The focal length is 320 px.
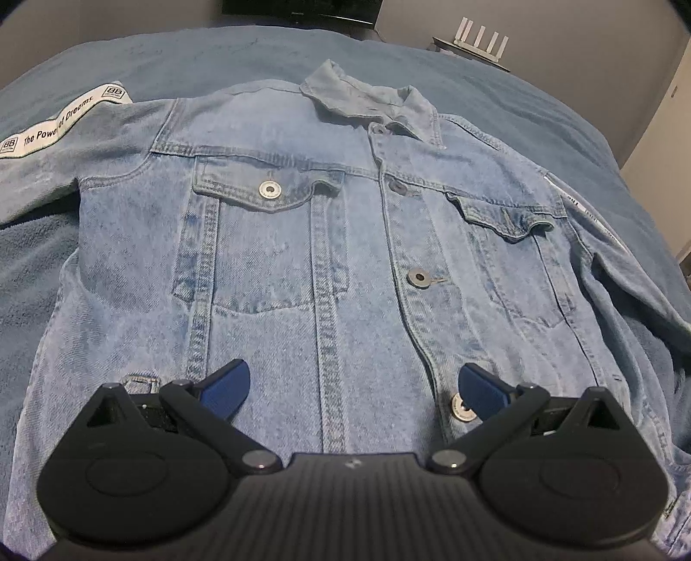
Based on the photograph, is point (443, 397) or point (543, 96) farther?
point (543, 96)

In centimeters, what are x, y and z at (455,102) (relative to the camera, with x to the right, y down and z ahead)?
(18.3, -34.1, 49.1)

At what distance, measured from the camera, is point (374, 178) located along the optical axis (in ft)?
0.965

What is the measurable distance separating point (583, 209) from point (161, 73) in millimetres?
697

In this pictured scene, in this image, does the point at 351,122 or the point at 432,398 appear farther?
the point at 351,122

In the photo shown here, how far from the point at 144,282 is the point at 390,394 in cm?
16.8

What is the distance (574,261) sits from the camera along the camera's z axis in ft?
1.022

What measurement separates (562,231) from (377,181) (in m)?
0.244

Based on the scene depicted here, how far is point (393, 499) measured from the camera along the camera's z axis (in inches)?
1.93

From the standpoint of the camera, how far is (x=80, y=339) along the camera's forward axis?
0.443ft

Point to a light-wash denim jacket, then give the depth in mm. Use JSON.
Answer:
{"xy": [345, 241], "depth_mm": 241}

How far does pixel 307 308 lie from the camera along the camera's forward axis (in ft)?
0.650

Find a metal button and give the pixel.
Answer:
(462, 408)

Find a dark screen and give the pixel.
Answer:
(298, 11)

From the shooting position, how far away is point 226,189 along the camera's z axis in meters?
0.235

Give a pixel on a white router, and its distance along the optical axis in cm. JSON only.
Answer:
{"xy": [477, 41], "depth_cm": 122.1}

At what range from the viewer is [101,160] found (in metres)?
0.201

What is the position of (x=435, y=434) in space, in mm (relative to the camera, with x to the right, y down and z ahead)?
(45, 81, 164)

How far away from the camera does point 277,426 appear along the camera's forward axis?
14.9cm

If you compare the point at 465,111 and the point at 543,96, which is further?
the point at 543,96
